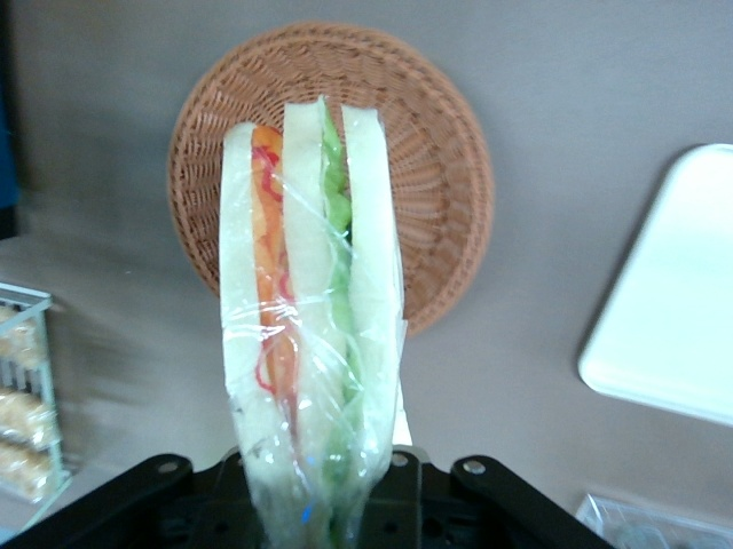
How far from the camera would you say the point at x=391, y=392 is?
Around 10.8 centimeters.
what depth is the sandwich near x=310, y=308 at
10.7 centimeters, roughly.
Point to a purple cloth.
I don't see a purple cloth.
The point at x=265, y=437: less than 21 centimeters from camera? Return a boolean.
true
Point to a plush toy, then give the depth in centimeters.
There isn't a plush toy in this view.
